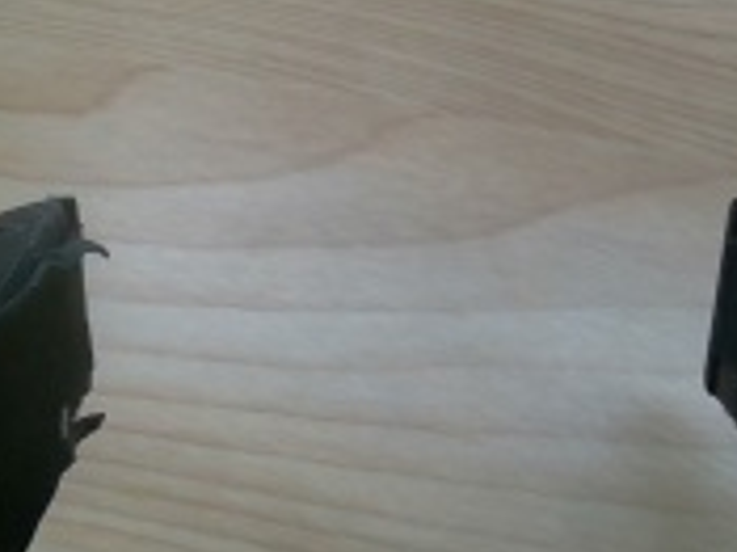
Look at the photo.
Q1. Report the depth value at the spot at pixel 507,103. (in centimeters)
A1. 15.6 cm, roughly.

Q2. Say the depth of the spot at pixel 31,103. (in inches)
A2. The spot at pixel 31,103 sits about 6.8 in away.

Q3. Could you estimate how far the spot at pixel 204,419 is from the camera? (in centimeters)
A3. Depth: 14.5 cm.

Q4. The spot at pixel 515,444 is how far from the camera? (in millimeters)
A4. Somewhere near 137 mm.

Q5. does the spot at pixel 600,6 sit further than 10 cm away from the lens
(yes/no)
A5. yes

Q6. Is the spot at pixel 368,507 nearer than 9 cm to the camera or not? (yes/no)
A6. no

